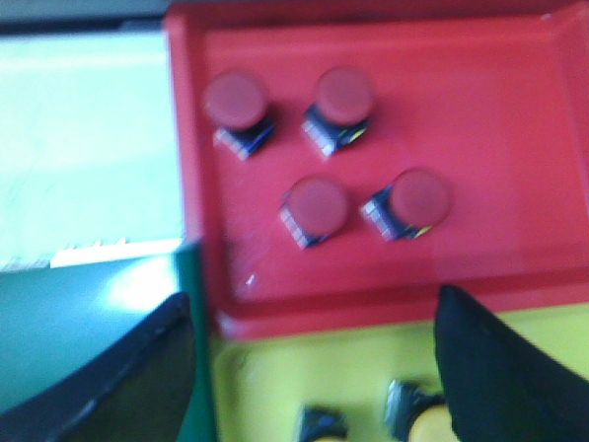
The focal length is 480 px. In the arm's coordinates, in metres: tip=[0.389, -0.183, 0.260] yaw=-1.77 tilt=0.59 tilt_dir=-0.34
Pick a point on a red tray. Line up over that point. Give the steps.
Red tray: at (491, 82)
Spot straight below the gripper: (293, 313)
Error right in the picture ≈ 0.164 m
Error up in the picture ≈ 0.180 m
Picture right, in the arm's axes = (cos(yaw), sin(yaw)) = (cos(-1.77), sin(-1.77)) = (-0.198, -0.980)
Picture up, in the arm's axes = (-sin(yaw), cos(yaw)) = (0.980, -0.198)
Move = error right × picture right + error up × picture up = 0.164 × (-0.198, -0.980) + 0.180 × (0.980, -0.198) = (0.144, -0.196) m
New position = tip + move = (0.389, -0.183) + (0.144, -0.196) = (0.533, -0.379) m
Distance to move = √(0.144² + (-0.196)²) = 0.243 m
Lined up before the move (within 0.02 m)? 0.243 ≥ 0.02, so no
